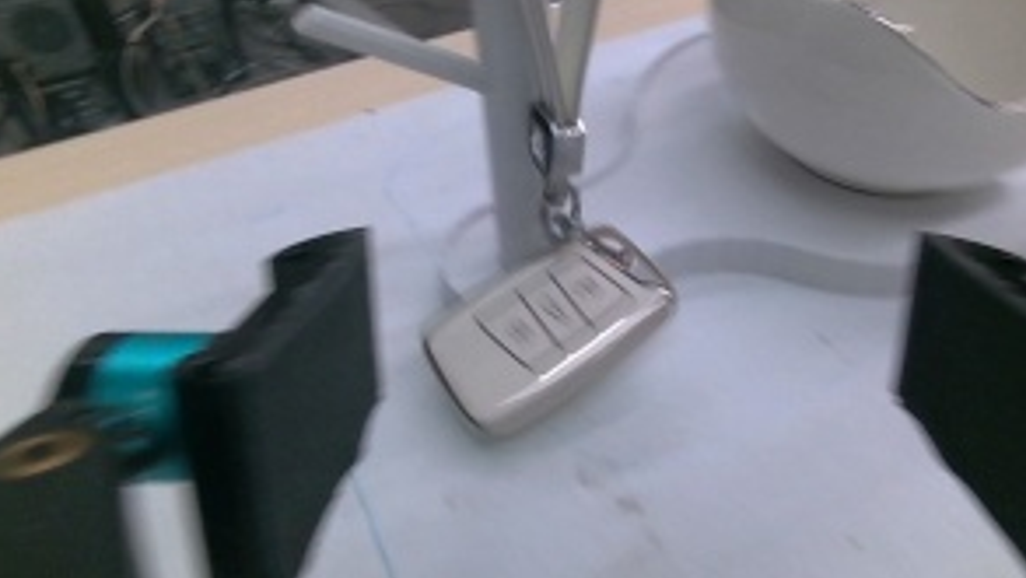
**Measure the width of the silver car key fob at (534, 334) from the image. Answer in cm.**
Probably around 4 cm.

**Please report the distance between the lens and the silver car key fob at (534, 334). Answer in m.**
Its depth is about 0.22 m.

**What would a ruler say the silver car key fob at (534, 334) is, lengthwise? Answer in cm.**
About 7 cm, I think.

